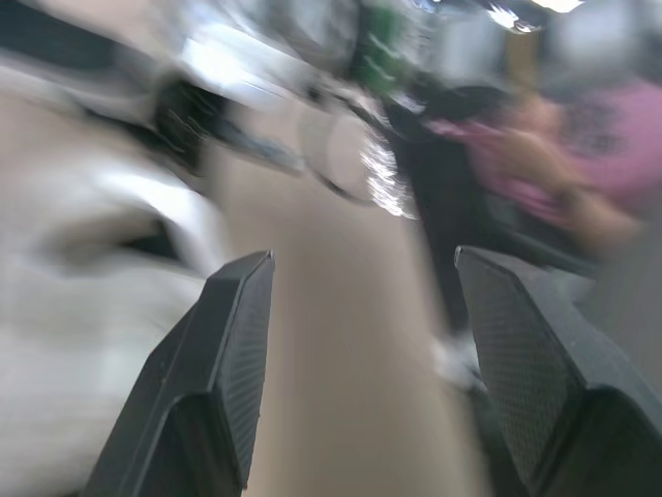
The spot at (219, 209) — depth? (Unit: centimeters) Format: JSON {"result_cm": 27.1}
What's the depth of the spot at (159, 230) in this frame? (Unit: centimeters) Format: JSON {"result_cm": 24.0}
What distance is the spot at (495, 400) from the camera at? (Unit: centimeters) Format: JSON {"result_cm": 8.1}
The spot at (211, 194) is less than 10 cm from camera, true? Format: JSON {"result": false}
How far is the spot at (282, 356) from me, looking through this camera? (Unit: centimeters) Format: JSON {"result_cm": 22.3}
